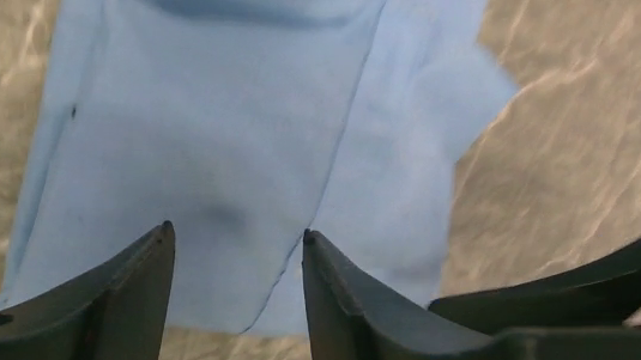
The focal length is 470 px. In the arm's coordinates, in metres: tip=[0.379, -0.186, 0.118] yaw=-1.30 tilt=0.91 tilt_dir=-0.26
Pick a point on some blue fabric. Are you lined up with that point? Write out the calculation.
Blue fabric: at (270, 66)
Where the gripper would land if lowered straight down: (145, 197)
Gap right in the picture: about 0.064 m
Gap up in the picture: about 0.064 m
Picture right, in the arm's axes = (cos(yaw), sin(yaw)) = (cos(-1.30), sin(-1.30)) = (0.267, -0.964)
Picture up, in the arm's axes = (-sin(yaw), cos(yaw)) = (0.964, 0.267)
Move = gap right * picture right + gap up * picture up = 0.064 * (0.267, -0.964) + 0.064 * (0.964, 0.267) = (0.079, -0.045) m
Goal = tip + move = (0.379, -0.186) + (0.079, -0.045) = (0.458, -0.231) m
Length of the move = sqrt(0.079^2 + (-0.045)^2) = 0.091 m
Lined up (within 0.02 m)? 0.091 >= 0.02, so no
